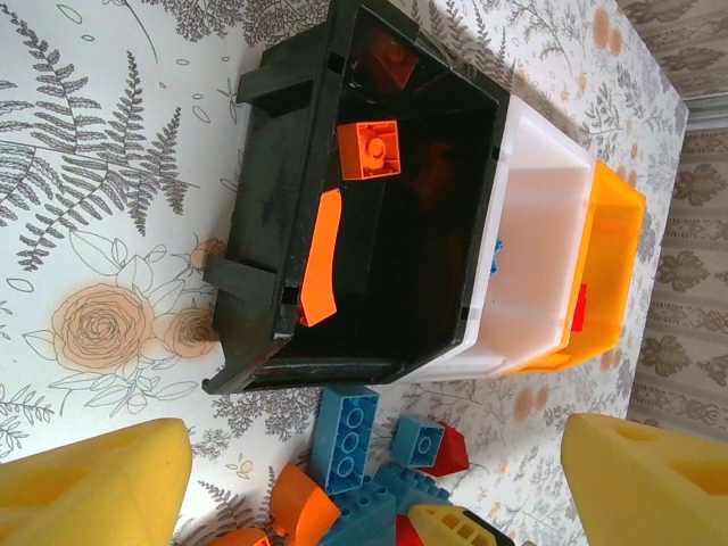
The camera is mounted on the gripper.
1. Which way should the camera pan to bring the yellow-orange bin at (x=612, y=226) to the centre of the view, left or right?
right
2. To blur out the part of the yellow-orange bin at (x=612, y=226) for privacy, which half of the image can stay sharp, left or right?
left
